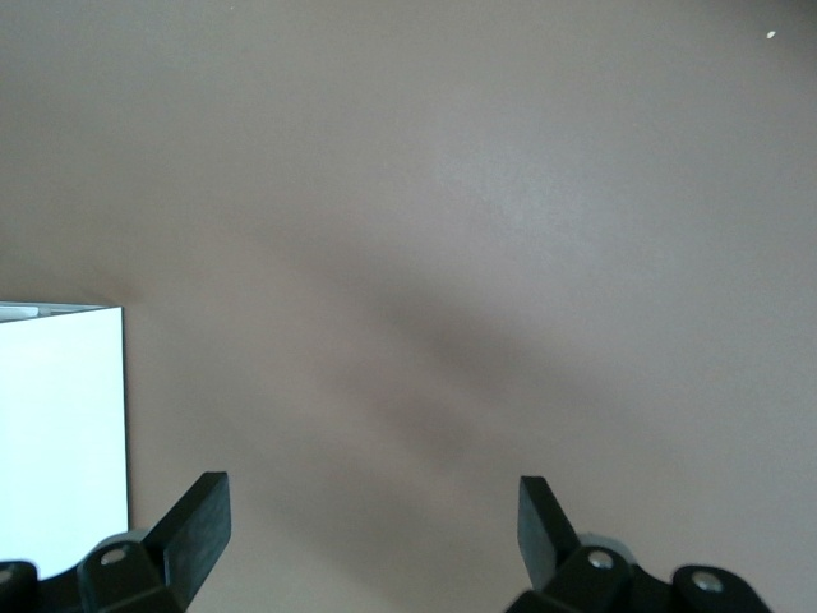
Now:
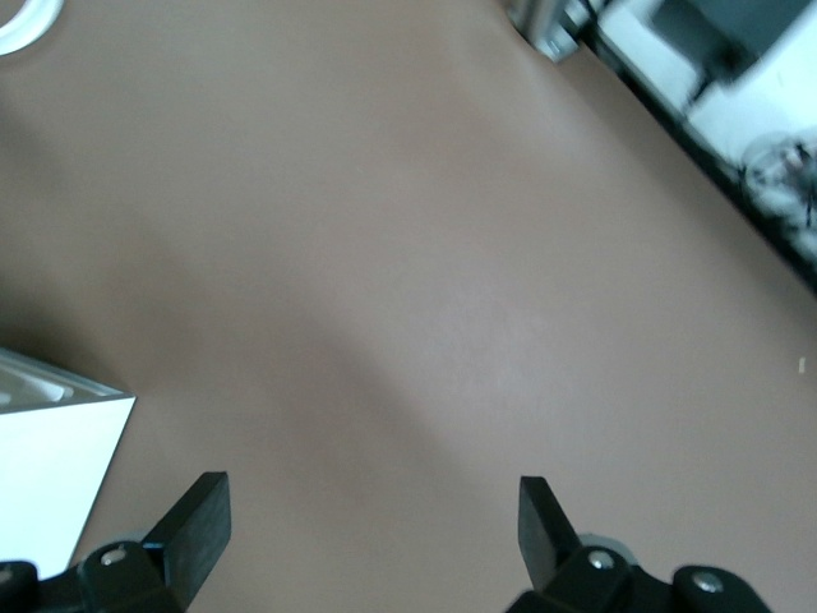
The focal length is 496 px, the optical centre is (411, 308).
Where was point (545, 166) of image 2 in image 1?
out of view
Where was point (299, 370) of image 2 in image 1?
[247, 233]
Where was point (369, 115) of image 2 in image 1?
out of view
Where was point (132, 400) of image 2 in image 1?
[118, 311]
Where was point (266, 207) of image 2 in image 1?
[162, 86]
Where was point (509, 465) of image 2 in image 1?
[471, 257]
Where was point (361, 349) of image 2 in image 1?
[296, 192]
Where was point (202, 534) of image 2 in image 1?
on the gripper
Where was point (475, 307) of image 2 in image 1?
[390, 109]
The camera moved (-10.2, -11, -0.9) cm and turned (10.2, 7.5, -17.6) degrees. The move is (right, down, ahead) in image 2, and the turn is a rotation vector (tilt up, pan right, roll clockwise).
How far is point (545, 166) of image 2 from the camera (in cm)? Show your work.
Same point in image 1: out of view, so can't triangulate
Estimated depth ≈ 50.8 cm
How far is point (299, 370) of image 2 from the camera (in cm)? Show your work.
Same point in image 1: (247, 233)
Lens distortion: small
With the camera's turn undone = (247, 233) rotated by (-10.2, -7.5, 17.6) degrees = (195, 262)
Parallax in y = 262 - 370 = -108 px
Pixels from centre = 262 - 308 = -46 px
Depth = (focal length * move down - pixels from centre * move ahead) / parallax = (496 * (-11) - (-46) * (-0.9)) / (-108) = (-5456 - 41.4) / (-108) = -5497.4 / (-108) = 50.9 cm
